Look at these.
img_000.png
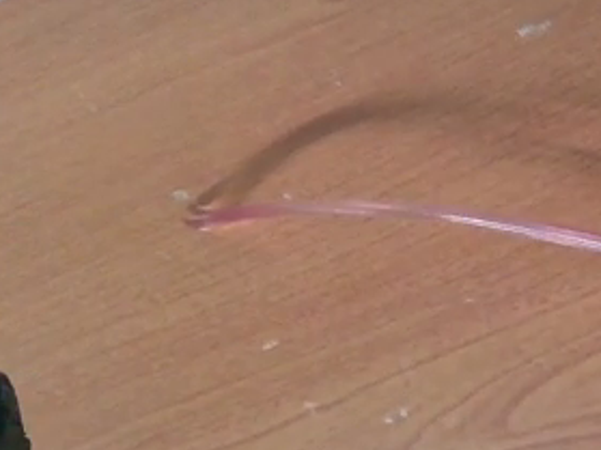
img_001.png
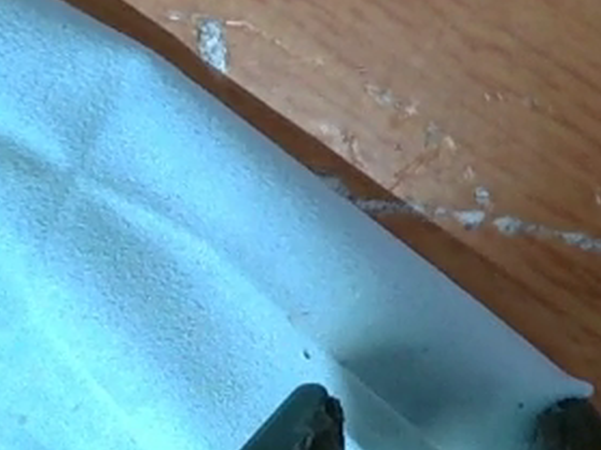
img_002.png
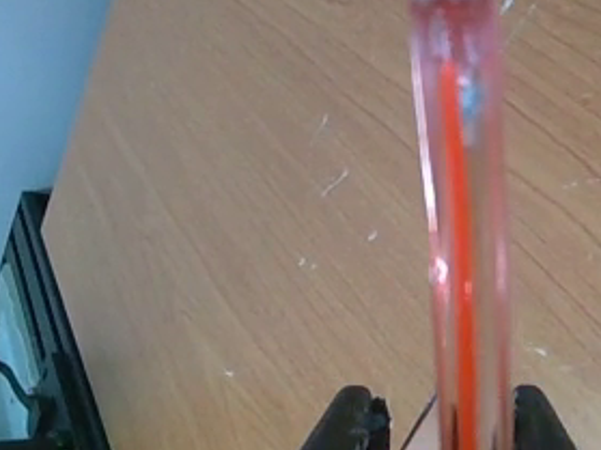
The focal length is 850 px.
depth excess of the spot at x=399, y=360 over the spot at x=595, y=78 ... 7 cm
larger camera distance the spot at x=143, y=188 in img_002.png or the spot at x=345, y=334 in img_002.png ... The spot at x=143, y=188 in img_002.png
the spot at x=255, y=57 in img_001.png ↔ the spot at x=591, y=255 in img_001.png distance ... 4 cm
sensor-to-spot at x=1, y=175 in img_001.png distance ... 11 cm
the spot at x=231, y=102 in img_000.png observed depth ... 23 cm
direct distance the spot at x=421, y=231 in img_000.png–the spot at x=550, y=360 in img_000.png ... 4 cm
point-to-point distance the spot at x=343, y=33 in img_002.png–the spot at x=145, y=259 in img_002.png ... 23 cm
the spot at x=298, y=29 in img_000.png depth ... 22 cm
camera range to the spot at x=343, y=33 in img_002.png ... 38 cm
